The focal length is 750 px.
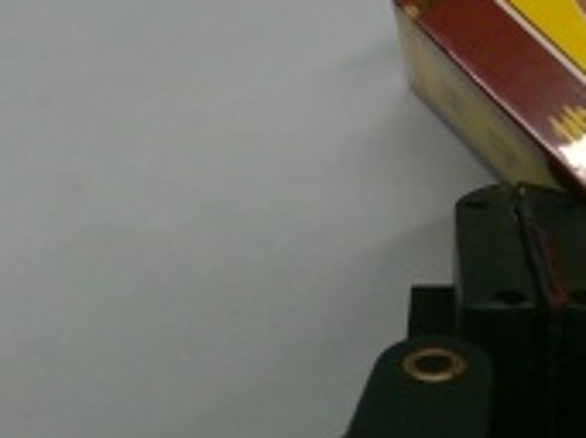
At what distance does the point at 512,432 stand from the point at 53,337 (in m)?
0.082

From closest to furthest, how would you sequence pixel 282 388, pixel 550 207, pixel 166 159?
1. pixel 550 207
2. pixel 282 388
3. pixel 166 159

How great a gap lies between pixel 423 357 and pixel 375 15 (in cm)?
8.8

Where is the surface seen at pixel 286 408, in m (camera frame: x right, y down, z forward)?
(0.000, 0.029, 0.115)

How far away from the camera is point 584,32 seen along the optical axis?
0.101 m

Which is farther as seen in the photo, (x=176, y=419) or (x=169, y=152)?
(x=169, y=152)

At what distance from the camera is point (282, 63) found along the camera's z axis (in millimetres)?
141

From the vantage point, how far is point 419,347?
7.0 centimetres

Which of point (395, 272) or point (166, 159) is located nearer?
point (395, 272)

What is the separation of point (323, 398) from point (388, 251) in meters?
0.025

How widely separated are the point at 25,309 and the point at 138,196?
2.6 centimetres

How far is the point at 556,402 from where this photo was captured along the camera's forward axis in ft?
0.236

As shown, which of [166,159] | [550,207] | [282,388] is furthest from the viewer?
[166,159]

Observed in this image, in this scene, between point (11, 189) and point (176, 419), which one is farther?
point (11, 189)

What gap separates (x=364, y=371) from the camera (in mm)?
114

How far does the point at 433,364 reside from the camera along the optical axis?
0.069m

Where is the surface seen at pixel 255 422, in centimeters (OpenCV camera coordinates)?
(-0.5, 3.1, 11.5)

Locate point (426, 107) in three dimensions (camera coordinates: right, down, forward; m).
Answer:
(0.024, -0.020, 0.130)

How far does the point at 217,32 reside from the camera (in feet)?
0.486

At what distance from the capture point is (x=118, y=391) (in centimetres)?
12.3

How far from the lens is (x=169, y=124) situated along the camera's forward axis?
14.2 cm

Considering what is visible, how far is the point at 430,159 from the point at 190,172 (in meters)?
0.042

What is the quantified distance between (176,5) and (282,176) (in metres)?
0.046
